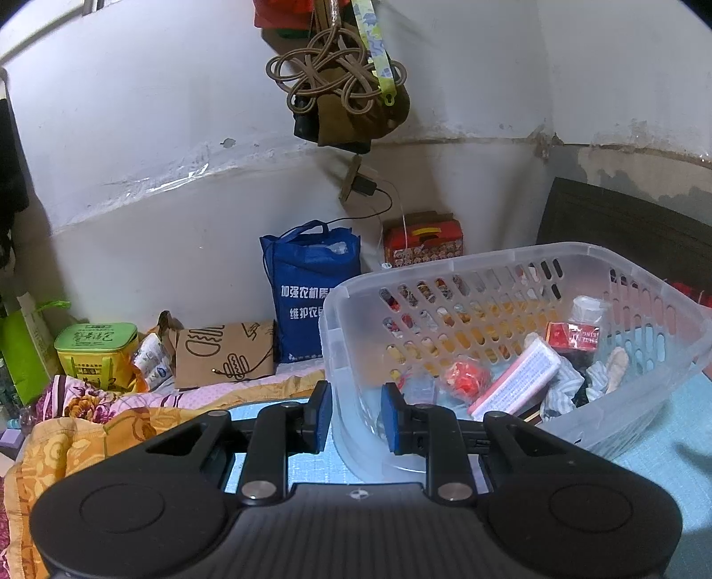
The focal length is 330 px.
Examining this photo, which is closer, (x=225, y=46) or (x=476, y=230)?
(x=225, y=46)

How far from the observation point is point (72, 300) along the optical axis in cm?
78.2

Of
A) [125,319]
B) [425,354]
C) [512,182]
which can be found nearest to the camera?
[425,354]

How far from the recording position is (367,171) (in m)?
0.895

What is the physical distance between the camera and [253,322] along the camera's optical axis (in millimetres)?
1009

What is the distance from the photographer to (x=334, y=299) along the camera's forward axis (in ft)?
0.818

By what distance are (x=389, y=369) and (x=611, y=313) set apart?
0.737 feet

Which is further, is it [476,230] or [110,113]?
[476,230]

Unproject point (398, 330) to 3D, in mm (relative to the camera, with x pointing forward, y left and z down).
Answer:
(276, -37, 11)

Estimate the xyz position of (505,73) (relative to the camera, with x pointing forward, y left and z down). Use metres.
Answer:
(0.864, -0.547, -0.885)

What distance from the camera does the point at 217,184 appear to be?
804 mm

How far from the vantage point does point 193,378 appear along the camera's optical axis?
86.9 cm

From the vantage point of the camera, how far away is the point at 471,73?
846 mm

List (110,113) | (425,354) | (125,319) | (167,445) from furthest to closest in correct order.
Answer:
(125,319)
(110,113)
(425,354)
(167,445)

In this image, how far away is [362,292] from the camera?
268mm

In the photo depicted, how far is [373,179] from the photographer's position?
91.4 cm

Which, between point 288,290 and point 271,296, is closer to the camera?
point 288,290

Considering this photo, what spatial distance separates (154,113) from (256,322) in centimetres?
71.6

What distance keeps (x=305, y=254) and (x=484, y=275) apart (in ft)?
2.078

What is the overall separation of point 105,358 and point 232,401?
1.349ft

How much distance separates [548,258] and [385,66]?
21.99 inches

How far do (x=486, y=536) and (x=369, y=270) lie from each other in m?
1.044

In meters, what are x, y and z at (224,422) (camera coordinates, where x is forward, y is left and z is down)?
(0.091, 0.039, 0.031)
